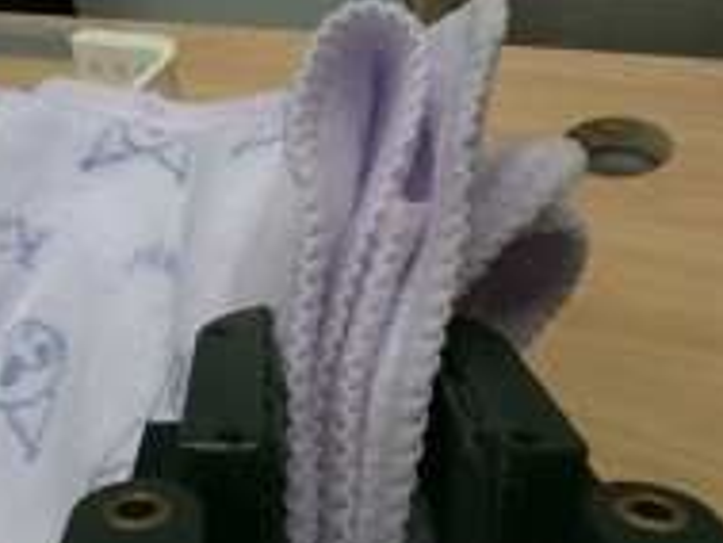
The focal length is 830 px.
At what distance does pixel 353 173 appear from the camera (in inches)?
3.98

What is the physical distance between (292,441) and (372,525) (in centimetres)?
1.2

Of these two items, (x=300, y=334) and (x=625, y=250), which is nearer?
(x=300, y=334)

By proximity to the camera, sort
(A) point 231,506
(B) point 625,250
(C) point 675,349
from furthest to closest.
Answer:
(B) point 625,250
(C) point 675,349
(A) point 231,506

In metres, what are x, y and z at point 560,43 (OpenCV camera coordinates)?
(0.362, -0.419, 1.617)

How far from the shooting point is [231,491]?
0.072 m

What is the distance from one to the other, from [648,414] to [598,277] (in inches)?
2.74

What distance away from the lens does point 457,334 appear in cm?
9.7

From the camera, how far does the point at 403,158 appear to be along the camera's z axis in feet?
0.318

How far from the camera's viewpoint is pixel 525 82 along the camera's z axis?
458mm

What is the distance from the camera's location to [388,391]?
85 millimetres

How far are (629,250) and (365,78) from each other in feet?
0.884

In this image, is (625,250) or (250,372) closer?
(250,372)

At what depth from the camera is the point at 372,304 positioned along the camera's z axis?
0.089m

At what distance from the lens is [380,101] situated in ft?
0.344

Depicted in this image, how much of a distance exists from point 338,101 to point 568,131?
0.334 m

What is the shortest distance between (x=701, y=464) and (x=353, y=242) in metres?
0.220

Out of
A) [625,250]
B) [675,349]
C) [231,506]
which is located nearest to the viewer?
[231,506]

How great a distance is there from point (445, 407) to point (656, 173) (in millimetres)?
329

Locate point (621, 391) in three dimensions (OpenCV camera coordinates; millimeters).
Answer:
(89, 42, 298)

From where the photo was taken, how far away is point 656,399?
29.4cm

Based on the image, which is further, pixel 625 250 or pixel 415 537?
pixel 625 250

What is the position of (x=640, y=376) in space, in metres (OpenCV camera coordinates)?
(0.097, 0.038, 0.303)
